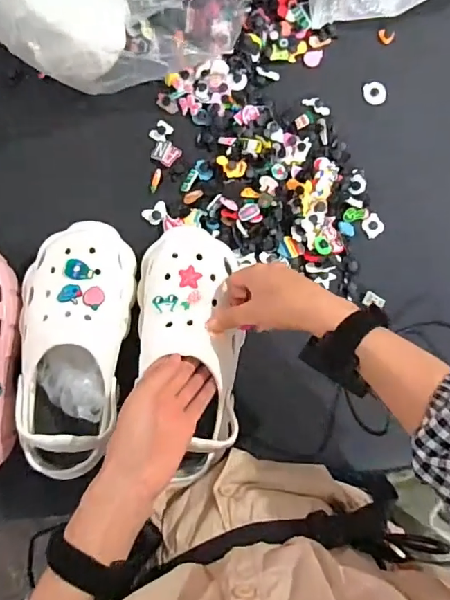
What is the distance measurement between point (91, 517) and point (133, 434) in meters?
0.068

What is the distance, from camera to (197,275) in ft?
1.658

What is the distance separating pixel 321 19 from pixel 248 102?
0.470 feet

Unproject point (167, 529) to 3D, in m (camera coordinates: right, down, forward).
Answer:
(-0.051, 0.201, 0.431)

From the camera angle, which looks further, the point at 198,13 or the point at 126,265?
the point at 198,13

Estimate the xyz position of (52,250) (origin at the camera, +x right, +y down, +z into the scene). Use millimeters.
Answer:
(-185, -55, 513)

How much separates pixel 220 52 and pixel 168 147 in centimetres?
14.2

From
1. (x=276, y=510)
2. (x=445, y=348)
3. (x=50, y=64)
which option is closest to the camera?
(x=276, y=510)

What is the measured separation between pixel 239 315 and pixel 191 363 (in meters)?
0.069

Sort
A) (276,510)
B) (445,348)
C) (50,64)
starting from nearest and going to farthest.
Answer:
(276,510), (50,64), (445,348)

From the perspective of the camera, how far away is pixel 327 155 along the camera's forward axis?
61.1 cm

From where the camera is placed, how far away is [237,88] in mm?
608

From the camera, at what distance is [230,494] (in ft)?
1.437

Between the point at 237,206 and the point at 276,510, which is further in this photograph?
the point at 237,206

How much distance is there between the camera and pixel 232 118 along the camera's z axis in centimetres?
59.7

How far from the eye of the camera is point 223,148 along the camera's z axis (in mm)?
599

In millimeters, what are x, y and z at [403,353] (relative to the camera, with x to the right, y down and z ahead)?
(137, 40, 377)

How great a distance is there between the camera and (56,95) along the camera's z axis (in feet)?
1.943

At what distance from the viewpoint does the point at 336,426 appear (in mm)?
575

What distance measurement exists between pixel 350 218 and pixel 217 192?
6.57 inches

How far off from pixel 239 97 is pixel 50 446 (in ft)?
1.503

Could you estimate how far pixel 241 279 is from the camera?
0.491 metres

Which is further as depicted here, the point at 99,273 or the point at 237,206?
the point at 237,206
